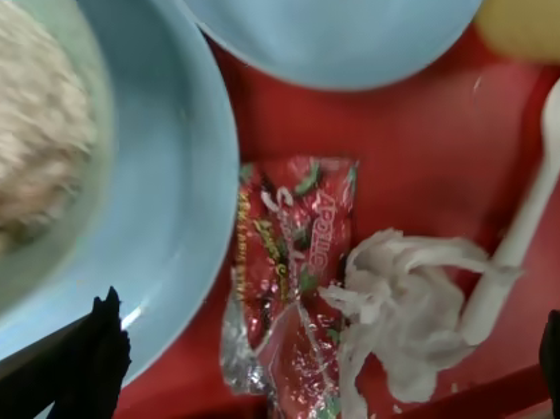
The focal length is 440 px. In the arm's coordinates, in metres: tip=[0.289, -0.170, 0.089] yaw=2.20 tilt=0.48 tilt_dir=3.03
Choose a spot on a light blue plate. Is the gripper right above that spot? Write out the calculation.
Light blue plate: pixel (180, 205)
Where the gripper would land: (262, 243)
Error right in the picture: about -0.030 m
Error up in the picture: about 0.015 m
Picture right, in the arm's axes = (cos(yaw), sin(yaw)) = (cos(2.20), sin(2.20)) = (-0.589, 0.808)
Picture up, in the arm's axes = (-sin(yaw), cos(yaw)) = (-0.808, -0.589)
Move = error right * picture right + error up * picture up = -0.030 * (-0.589, 0.808) + 0.015 * (-0.808, -0.589) = (0.006, -0.033) m
Target = tip + move = (0.289, -0.170) + (0.006, -0.033) = (0.295, -0.203) m
Distance to move = sqrt(0.006^2 + (-0.033)^2) = 0.034 m
Lined up (within 0.02 m)? 0.034 >= 0.02, so no
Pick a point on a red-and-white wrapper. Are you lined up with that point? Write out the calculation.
Red-and-white wrapper: pixel (295, 288)
Where the gripper would land: (262, 243)
Error right in the picture: about 0.015 m
Error up in the picture: about -0.021 m
Picture right, in the arm's axes = (cos(yaw), sin(yaw)) = (cos(2.20), sin(2.20)) = (-0.589, 0.808)
Picture up, in the arm's axes = (-sin(yaw), cos(yaw)) = (-0.808, -0.589)
Move = error right * picture right + error up * picture up = 0.015 * (-0.589, 0.808) + (-0.021) * (-0.808, -0.589) = (0.008, 0.024) m
Target = tip + move = (0.289, -0.170) + (0.008, 0.024) = (0.297, -0.146) m
Distance to move = sqrt(0.008^2 + 0.024^2) = 0.025 m
Lined up (within 0.02 m)? 0.025 >= 0.02, so no
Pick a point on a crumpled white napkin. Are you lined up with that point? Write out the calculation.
Crumpled white napkin: pixel (407, 301)
Where the gripper would land: (262, 243)
Error right in the picture: about 0.067 m
Error up in the picture: about -0.033 m
Picture right, in the arm's axes = (cos(yaw), sin(yaw)) = (cos(2.20), sin(2.20)) = (-0.589, 0.808)
Picture up, in the arm's axes = (-sin(yaw), cos(yaw)) = (-0.808, -0.589)
Move = error right * picture right + error up * picture up = 0.067 * (-0.589, 0.808) + (-0.033) * (-0.808, -0.589) = (-0.013, 0.074) m
Target = tip + move = (0.289, -0.170) + (-0.013, 0.074) = (0.276, -0.096) m
Distance to move = sqrt((-0.013)^2 + 0.074^2) = 0.075 m
Lined up (within 0.02 m)? 0.075 >= 0.02, so no
